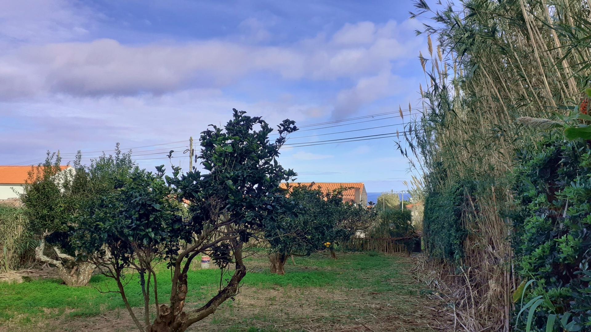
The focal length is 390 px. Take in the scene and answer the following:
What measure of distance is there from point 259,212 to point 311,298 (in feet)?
14.8

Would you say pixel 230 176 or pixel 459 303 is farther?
pixel 459 303

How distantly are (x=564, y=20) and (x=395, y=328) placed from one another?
15.3ft

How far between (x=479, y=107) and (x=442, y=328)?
334 cm

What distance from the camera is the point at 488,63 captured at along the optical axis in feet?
14.4

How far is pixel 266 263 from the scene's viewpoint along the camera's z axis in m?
14.0

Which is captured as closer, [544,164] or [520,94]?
[544,164]

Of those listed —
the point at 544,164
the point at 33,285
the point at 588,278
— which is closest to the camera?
the point at 588,278

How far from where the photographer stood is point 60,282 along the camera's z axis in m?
10.1

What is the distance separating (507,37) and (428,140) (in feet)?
21.4

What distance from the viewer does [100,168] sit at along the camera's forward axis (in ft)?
34.4

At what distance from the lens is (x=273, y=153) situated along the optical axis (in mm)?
4691

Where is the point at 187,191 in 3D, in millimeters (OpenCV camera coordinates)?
(-1237, 296, 4477)

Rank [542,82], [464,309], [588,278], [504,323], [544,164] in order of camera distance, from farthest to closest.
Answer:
[464,309] > [504,323] > [542,82] > [544,164] > [588,278]

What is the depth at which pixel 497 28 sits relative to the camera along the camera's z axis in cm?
427

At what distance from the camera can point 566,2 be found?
124 inches

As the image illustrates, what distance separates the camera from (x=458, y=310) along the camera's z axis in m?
6.27

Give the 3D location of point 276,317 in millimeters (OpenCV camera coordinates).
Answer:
(-333, 2617, 6734)

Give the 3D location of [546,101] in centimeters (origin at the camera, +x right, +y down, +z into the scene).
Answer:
(232, -59, 359)

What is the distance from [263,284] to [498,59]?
751 centimetres

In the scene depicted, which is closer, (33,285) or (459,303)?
(459,303)

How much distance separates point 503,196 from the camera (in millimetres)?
4648

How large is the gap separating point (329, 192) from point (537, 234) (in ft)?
43.6
